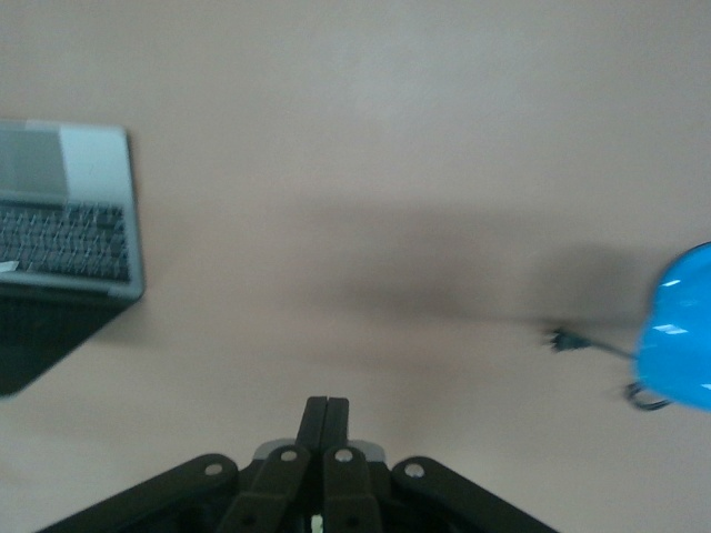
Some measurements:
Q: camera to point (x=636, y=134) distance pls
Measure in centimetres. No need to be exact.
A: 44
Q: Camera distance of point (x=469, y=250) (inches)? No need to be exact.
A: 20
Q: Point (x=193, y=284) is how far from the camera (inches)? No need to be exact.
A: 22
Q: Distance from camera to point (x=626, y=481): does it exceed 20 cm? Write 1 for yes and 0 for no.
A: 1
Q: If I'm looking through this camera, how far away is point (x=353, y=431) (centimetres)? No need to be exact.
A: 60
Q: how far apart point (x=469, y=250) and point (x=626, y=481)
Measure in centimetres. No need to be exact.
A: 39
